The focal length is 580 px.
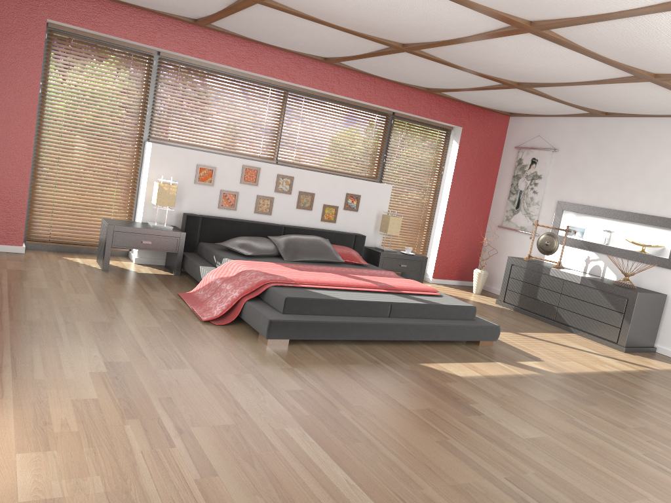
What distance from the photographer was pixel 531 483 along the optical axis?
8.63 ft

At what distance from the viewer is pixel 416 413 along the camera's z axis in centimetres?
320

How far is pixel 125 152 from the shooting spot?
5.80 metres

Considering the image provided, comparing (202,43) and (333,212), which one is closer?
(202,43)

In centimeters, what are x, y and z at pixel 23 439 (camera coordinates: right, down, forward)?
(-120, 73, 224)

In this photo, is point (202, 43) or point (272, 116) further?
point (272, 116)

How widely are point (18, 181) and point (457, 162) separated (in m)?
5.12

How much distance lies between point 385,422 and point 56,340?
1930 mm

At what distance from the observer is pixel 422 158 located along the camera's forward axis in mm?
7608

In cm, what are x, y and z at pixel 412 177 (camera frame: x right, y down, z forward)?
(101, -98, 766)

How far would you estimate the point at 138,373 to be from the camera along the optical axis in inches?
121

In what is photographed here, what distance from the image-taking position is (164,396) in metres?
2.85

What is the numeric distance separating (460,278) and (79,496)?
264 inches

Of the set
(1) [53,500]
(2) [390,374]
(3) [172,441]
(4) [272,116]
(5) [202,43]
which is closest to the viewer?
(1) [53,500]

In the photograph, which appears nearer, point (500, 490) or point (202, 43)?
point (500, 490)

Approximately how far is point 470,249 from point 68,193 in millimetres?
5148

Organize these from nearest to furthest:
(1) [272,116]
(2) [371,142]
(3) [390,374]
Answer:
(3) [390,374] < (1) [272,116] < (2) [371,142]

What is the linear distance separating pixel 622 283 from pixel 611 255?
34cm

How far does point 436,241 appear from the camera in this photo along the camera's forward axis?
25.7 ft

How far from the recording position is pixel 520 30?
387 centimetres

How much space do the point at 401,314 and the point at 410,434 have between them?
69.1 inches

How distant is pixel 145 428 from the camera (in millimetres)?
2502

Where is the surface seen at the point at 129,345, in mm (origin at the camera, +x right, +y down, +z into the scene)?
(-1228, 560, 3463)
